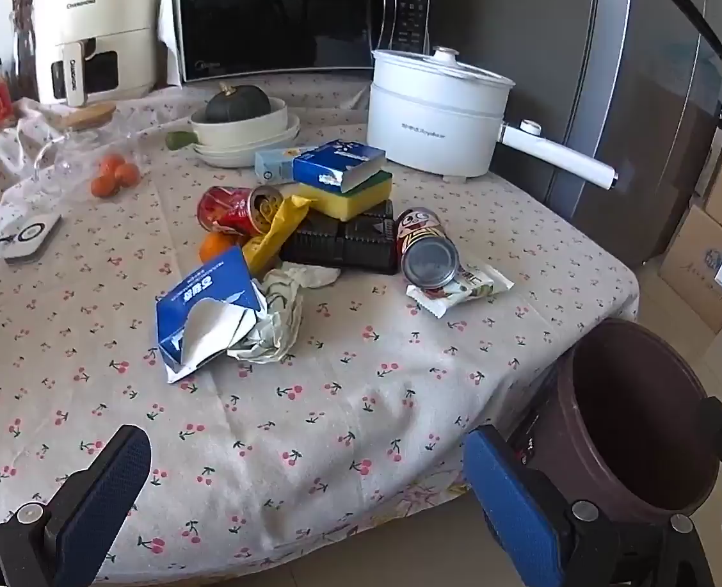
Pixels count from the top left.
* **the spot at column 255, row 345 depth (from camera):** 26.8 centimeters
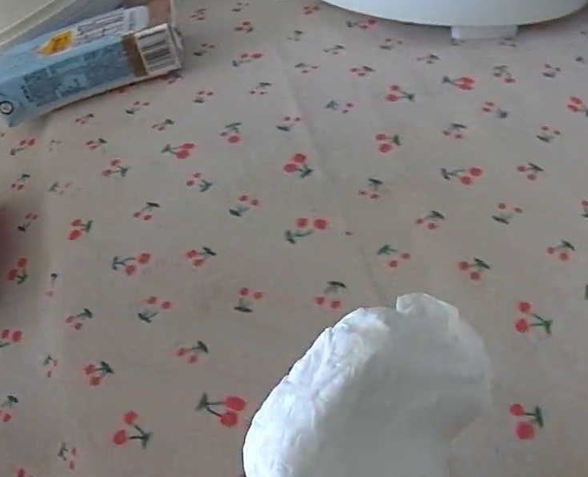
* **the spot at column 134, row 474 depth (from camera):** 18.5 centimeters
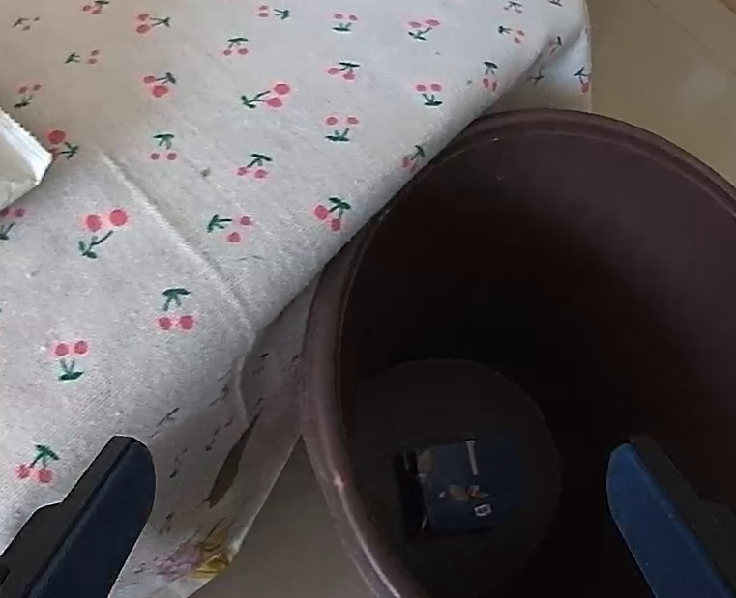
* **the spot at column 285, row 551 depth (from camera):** 42.7 centimeters
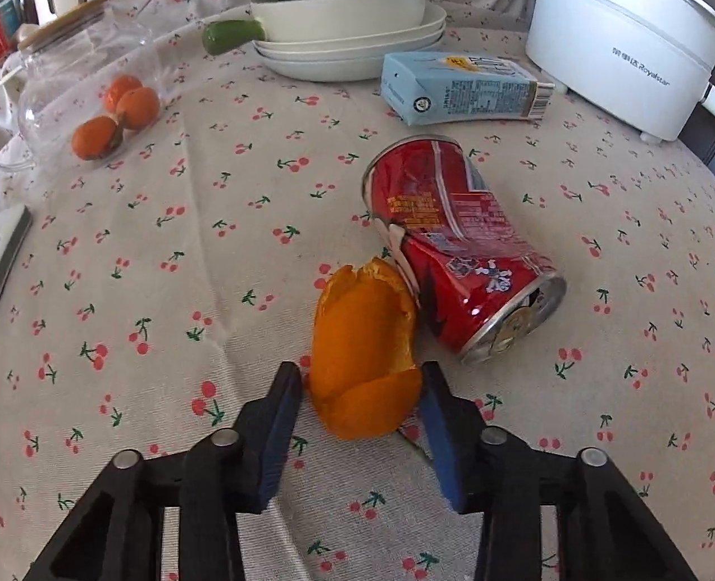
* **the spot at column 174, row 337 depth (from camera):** 13.0 centimeters
